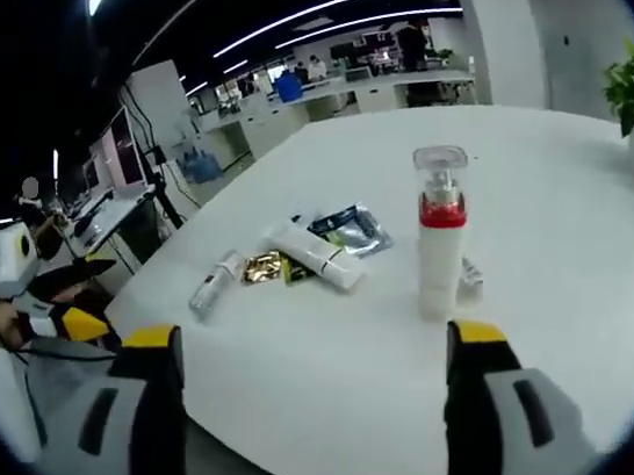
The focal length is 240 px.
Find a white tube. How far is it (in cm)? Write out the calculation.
Pixel: (328, 260)
Opposite edges: (307, 267), (324, 240)
Apparent size = sqrt((324 - 307)^2 + (267 - 240)^2) = 32 px
True size ≈ 4.1 cm
Depth = focal length * true size / apparent size = 240 * 4.1 / 32 = 30.7 cm
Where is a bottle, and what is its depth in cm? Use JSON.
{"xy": [444, 215], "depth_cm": 15.3}
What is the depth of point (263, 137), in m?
2.870
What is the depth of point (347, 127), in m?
0.904
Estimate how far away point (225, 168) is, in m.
3.720
